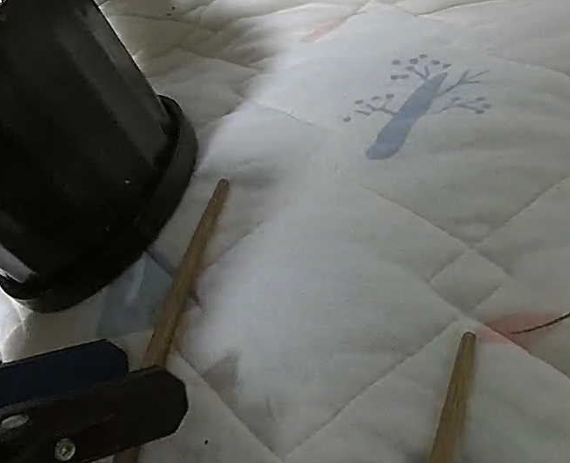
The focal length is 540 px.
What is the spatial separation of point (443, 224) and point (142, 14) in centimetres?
22.7

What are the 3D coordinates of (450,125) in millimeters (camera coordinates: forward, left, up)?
(179, -55, 38)

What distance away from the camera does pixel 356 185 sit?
18.0 cm

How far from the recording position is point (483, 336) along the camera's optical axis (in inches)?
5.13

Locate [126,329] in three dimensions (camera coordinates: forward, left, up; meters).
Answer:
(0.188, 0.059, -0.032)

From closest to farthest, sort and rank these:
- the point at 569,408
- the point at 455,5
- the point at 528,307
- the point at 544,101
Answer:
the point at 569,408
the point at 528,307
the point at 544,101
the point at 455,5

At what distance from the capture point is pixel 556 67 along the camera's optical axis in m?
0.18

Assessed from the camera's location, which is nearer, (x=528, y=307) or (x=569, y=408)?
(x=569, y=408)

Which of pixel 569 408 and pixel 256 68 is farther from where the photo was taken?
pixel 256 68

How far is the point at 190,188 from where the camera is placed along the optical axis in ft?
0.71

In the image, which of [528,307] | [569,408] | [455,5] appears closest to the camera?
[569,408]

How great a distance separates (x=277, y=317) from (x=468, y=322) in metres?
0.06

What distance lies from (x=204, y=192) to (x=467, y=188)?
0.335ft

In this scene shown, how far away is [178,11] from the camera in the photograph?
0.935 feet

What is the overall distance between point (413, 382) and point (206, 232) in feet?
0.32

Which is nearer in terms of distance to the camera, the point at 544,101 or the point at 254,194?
the point at 544,101

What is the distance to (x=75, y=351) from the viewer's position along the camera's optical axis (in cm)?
16.8

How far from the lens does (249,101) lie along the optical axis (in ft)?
0.78

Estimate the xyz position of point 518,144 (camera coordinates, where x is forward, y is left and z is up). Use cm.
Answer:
(16.3, -7.4, 3.1)

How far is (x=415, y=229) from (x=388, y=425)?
0.06m

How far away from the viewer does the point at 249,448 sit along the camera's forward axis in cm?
14.0

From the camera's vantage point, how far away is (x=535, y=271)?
13.5 cm

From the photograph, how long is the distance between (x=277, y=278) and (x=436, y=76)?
0.10 m
